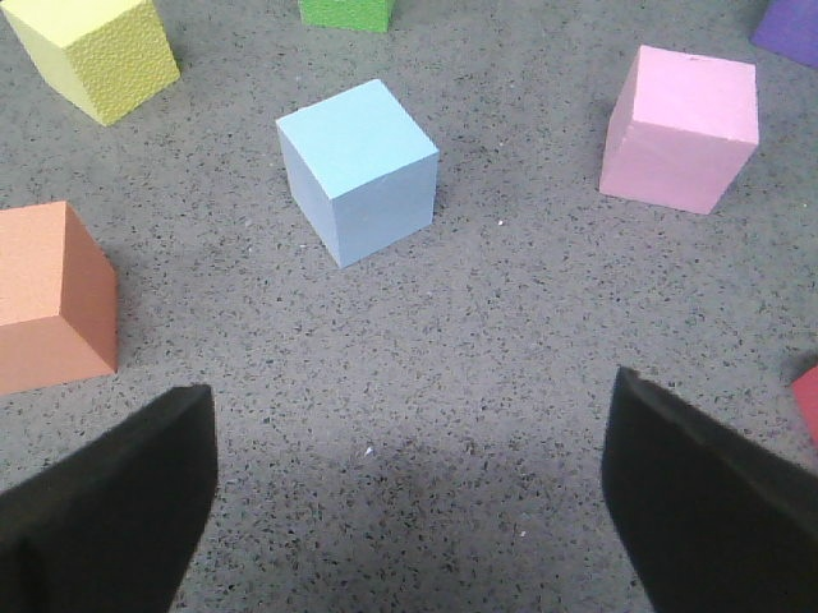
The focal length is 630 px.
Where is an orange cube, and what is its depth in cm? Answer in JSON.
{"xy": [58, 277], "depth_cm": 26.3}
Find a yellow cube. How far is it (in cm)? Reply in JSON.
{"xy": [100, 51], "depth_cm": 35.8}
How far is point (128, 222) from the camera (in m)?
0.35
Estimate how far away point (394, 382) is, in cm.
30.6
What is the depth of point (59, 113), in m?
0.40
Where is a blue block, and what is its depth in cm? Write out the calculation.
Position in the image: (359, 158)
Edge pixels: (328, 99), (398, 238)
Size in pixels = √((398 − 328)² + (238 − 99)²) = 156 px
True size ≈ 8.1 cm
Distance = focal length × true size ÷ size in pixels = 630 × 8.1 ÷ 156 = 32.7 cm
